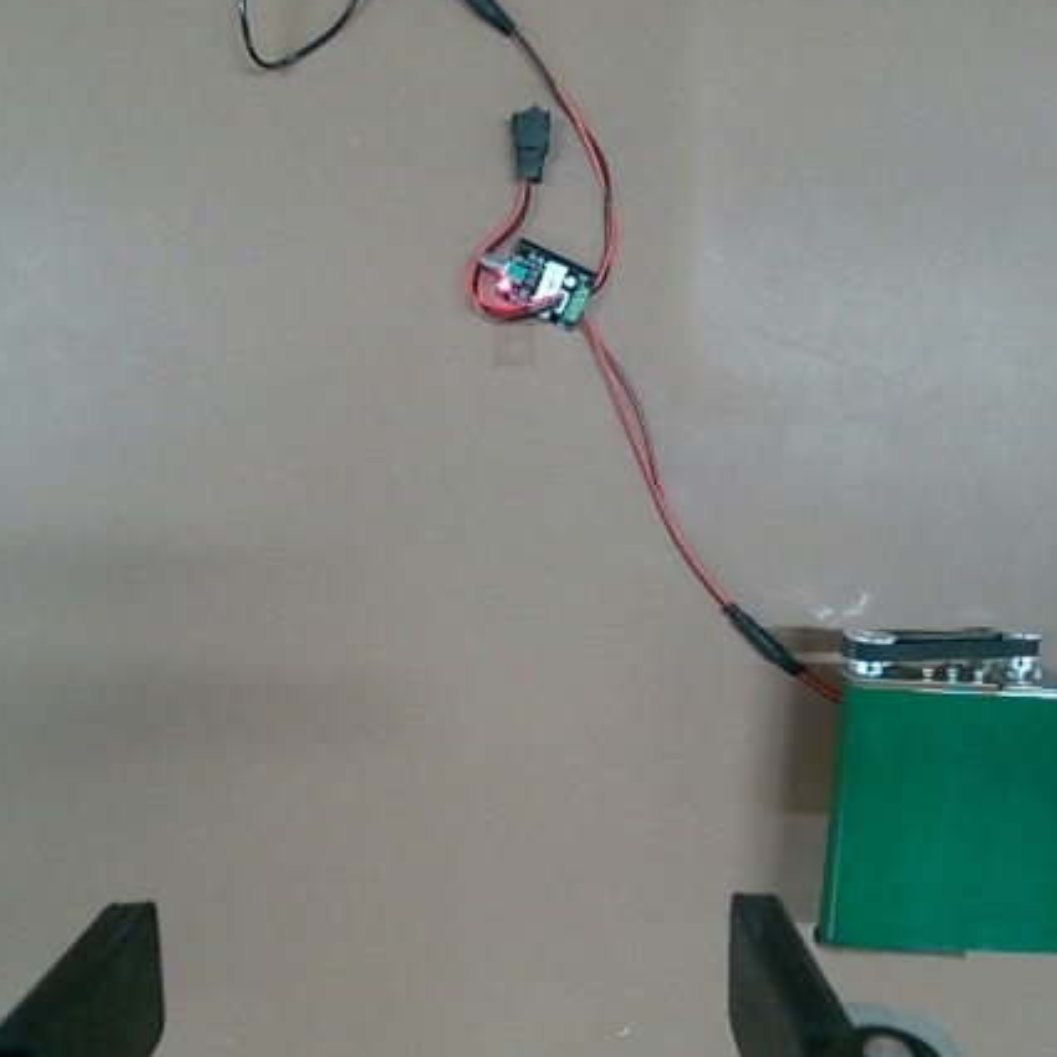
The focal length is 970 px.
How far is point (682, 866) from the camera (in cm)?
60.1
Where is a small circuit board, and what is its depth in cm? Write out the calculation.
Pixel: (535, 272)
Edges: (504, 263), (586, 305)
Apparent size = sqrt((586 - 504)**2 + (305 - 263)**2) = 92 px
Real size ~ 5.2 cm
Distance from the camera = focal length * real size / apparent size = 970 * 5.2 / 92 = 54.8 cm
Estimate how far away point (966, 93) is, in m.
0.540
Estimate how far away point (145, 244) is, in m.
0.544
